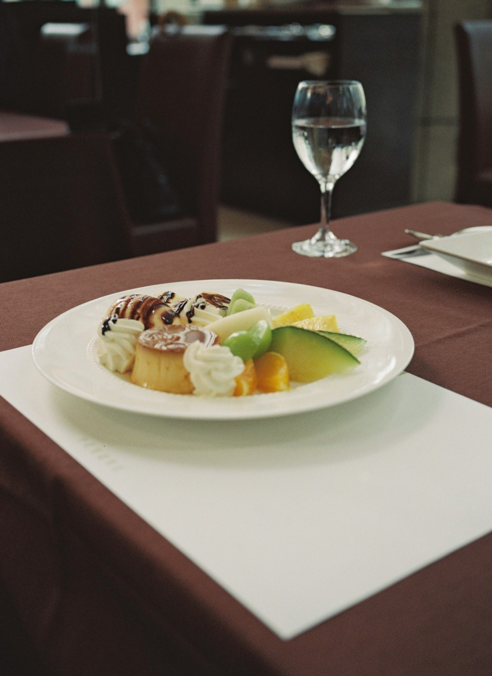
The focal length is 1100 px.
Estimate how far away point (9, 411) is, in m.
0.730
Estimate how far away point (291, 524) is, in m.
0.613
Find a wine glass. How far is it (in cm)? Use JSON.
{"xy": [328, 149], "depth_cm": 109.0}
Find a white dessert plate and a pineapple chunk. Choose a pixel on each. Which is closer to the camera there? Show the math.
White dessert plate: at (116, 390), depth ≈ 70.1 cm
Pineapple chunk: at (319, 324), depth ≈ 78.3 cm
Compare the depths: 70.1 < 78.3
Closer: white dessert plate
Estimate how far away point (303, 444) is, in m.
0.687
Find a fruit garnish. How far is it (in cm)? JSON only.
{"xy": [310, 353], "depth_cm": 72.7}
